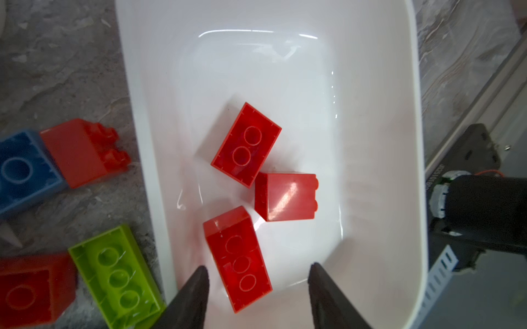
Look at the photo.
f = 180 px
Prompt: Filling the blank in 'the lime green brick at x=108, y=259 is to the ___ of the red lego at x=229, y=230', which word makes it false, right or left?
a: left
b: right
Response: b

Prompt: If the robot clears objects from left to right in the image, which does it pick first, the lime green brick at x=108, y=259 or the red lego at x=229, y=230?
a: the lime green brick
b: the red lego
Response: a

